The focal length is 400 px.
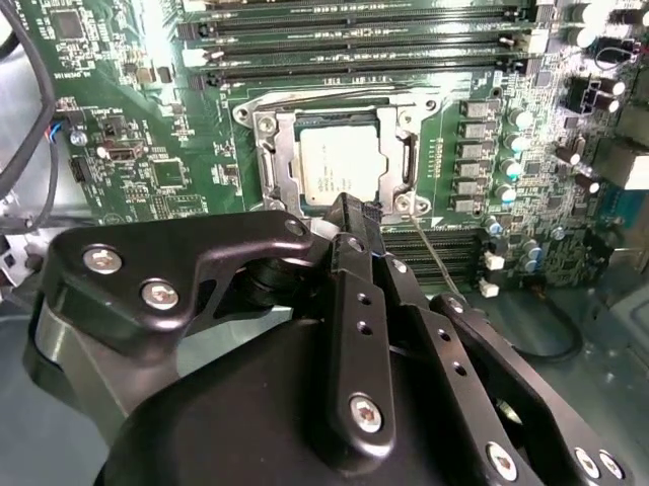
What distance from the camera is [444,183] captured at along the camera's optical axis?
22.0 centimetres

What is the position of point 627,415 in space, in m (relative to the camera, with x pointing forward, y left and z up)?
(0.180, -0.138, -0.079)

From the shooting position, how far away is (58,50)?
18.7 cm

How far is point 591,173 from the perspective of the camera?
215 mm

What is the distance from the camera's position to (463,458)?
66 mm

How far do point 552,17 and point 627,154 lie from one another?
0.241ft

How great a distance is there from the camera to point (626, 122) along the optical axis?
0.644 feet

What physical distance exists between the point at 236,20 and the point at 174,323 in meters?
0.157

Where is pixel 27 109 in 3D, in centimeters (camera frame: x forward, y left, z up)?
(21.4, 16.0, 7.1)

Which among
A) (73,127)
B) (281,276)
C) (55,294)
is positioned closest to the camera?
(55,294)

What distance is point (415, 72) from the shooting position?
19.0 centimetres

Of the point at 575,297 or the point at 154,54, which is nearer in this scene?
the point at 154,54

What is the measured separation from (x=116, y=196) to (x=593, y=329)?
273 millimetres

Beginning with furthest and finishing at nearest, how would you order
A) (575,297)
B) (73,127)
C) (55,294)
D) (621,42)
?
(575,297), (73,127), (621,42), (55,294)

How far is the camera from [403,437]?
0.230ft

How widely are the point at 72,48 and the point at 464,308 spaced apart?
20.6cm

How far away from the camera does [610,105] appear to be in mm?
187

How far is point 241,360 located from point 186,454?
20 mm

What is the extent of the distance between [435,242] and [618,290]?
0.102m

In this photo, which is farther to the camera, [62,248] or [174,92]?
[174,92]

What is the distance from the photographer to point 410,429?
7.3 cm

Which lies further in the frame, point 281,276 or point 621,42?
point 621,42

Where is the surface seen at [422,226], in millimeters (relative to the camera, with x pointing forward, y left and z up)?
(234, -58, 9)
